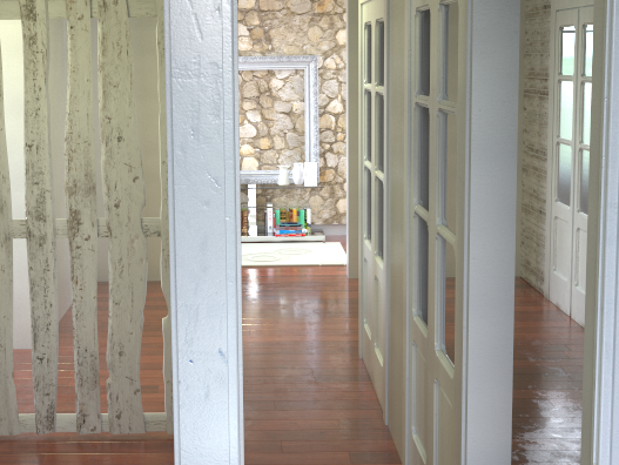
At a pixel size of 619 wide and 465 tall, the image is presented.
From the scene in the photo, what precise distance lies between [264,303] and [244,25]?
11.7 feet

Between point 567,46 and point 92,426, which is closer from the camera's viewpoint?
point 92,426

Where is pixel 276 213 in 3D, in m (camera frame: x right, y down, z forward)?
(-0.33, -0.19, 10.22)

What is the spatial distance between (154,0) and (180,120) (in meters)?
2.93

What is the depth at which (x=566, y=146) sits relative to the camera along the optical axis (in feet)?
23.9

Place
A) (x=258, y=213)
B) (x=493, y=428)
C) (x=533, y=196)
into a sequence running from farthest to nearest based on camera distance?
(x=258, y=213) > (x=533, y=196) > (x=493, y=428)

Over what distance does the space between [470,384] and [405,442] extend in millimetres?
1326

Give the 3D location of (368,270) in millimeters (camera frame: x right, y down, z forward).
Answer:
(331, 216, 5991)

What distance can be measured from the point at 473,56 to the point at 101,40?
2.13 metres

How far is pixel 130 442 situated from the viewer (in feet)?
16.1

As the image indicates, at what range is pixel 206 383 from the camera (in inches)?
77.3

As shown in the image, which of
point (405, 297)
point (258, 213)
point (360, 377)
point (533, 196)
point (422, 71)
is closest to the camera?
point (422, 71)

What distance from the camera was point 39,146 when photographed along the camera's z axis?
4.70 meters

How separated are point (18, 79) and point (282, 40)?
4.37 m

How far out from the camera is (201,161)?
74.5 inches

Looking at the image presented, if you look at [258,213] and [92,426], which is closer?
[92,426]

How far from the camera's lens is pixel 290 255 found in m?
9.46

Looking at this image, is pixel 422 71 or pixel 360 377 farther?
pixel 360 377

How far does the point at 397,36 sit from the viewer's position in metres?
4.58

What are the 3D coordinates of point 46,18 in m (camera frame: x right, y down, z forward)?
(-1.19, -0.97, 4.61)

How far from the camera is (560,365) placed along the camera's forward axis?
6.17m

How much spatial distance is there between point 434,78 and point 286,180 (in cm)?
642

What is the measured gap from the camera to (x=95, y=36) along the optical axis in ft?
26.5
